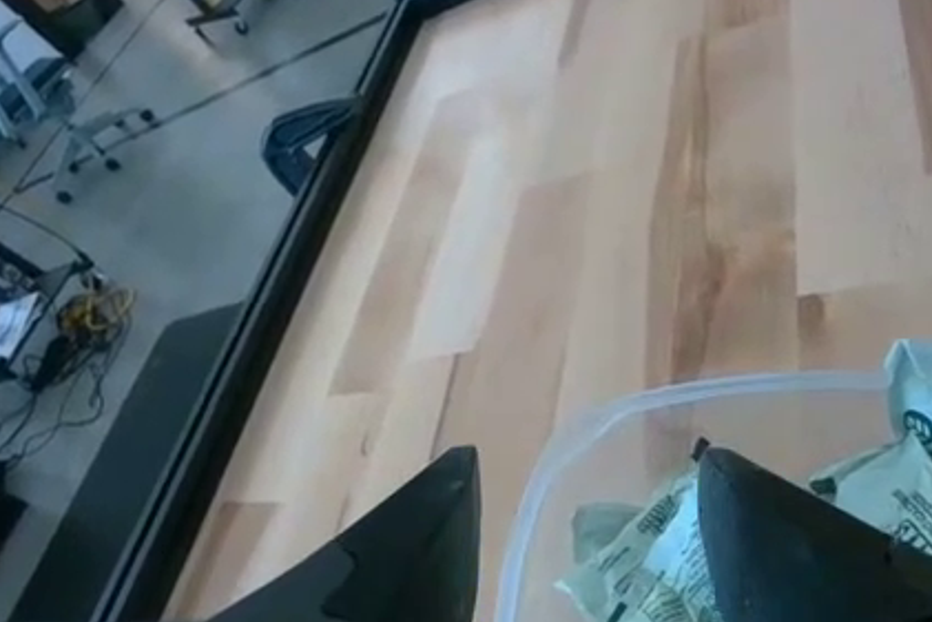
Operator: Determine the left-right offset of the container at pixel column 798, row 421 from the fingertips.
A. left 7.3 centimeters
B. right 7.3 centimeters
Robot: B. right 7.3 centimeters
Operator: Please report the distance between the lens and the container at pixel column 798, row 421.
A. 21.9 centimeters
B. 13.5 centimeters
Robot: A. 21.9 centimeters
